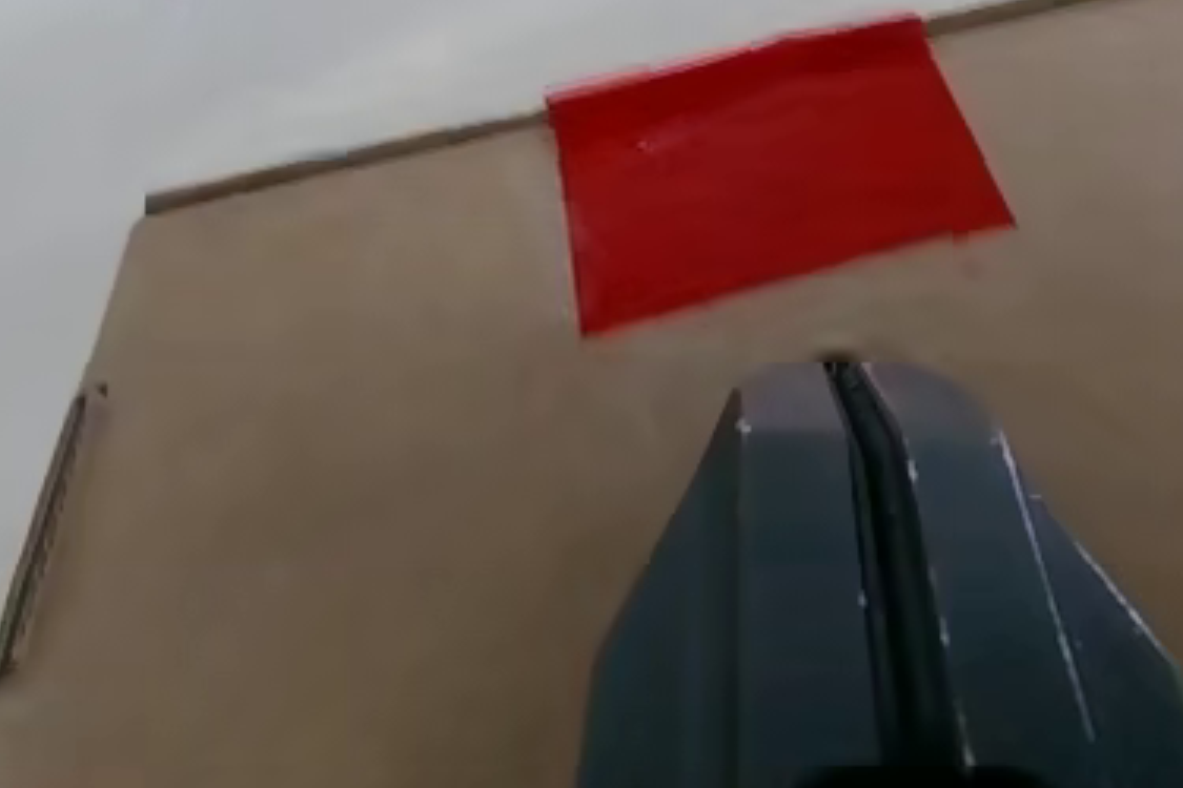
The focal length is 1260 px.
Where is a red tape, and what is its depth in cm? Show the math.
Position in the image: (774, 162)
Edges: (568, 215), (959, 115)
Apparent size = sqrt((959 - 568)^2 + (215 - 115)^2) = 404 px
Real size: about 4.3 cm
Depth = focal length * real size / apparent size = 1260 * 4.3 / 404 = 13.4 cm
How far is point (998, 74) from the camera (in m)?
0.137
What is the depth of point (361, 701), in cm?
9.7
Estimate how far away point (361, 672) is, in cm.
9.9
